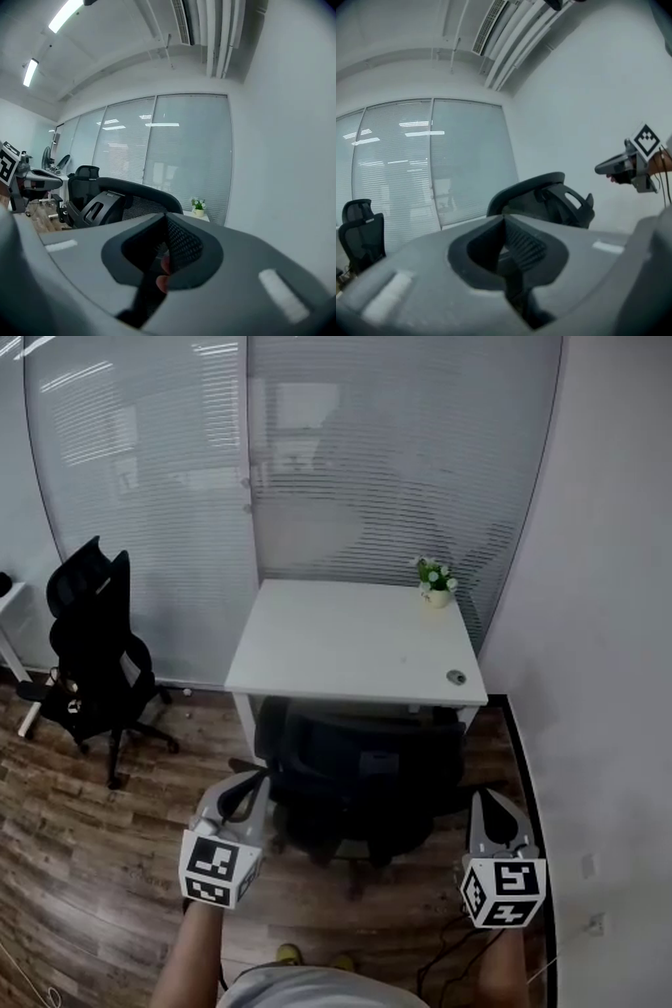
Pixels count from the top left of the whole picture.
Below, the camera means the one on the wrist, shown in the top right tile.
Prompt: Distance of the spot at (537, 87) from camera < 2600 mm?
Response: yes

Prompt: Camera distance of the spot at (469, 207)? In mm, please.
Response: 1028 mm, roughly.

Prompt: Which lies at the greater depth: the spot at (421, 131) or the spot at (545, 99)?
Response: The spot at (545, 99) lies farther out.

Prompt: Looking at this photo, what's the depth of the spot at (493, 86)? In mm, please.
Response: I'd say 1432 mm.

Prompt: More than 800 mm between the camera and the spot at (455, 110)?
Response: yes

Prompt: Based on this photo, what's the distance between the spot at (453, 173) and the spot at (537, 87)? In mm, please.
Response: I get 1630 mm.

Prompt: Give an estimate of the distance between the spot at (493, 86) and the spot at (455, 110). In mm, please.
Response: 850 mm

